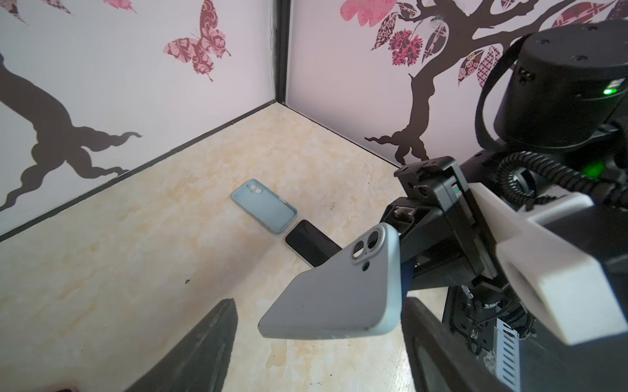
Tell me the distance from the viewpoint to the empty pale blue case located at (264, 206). roughly 512 mm
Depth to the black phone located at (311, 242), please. roughly 464 mm
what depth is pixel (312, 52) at roughly 737 mm
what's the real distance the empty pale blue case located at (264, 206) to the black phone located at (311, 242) roughly 139 mm
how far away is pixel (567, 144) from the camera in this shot roughly 150 mm
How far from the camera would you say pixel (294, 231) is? roughly 474 mm
